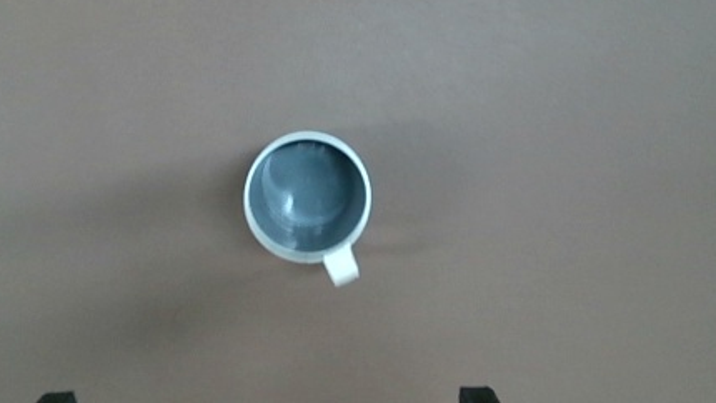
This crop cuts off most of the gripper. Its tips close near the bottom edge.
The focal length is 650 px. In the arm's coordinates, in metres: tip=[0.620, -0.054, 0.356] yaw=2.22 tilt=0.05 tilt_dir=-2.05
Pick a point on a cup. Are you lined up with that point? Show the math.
Cup: pixel (305, 184)
Spot straight below the gripper: (304, 212)
Offset right in the image ≈ 0.001 m
Offset up in the image ≈ 0.023 m
Image right, in the arm's axes = (cos(yaw), sin(yaw)) = (cos(2.22), sin(2.22)) = (-0.605, 0.797)
Image up, in the arm's axes = (-sin(yaw), cos(yaw)) = (-0.797, -0.605)
Move = offset right × image right + offset up × image up = 0.001 × (-0.605, 0.797) + 0.023 × (-0.797, -0.605) = (-0.019, -0.013) m
Target = tip + move = (0.620, -0.054) + (-0.019, -0.013) = (0.601, -0.067) m
Distance to move = √((-0.019)² + (-0.013)²) = 0.023 m
Lined up (within 0.02 m)? 0.023 ≥ 0.02, so no
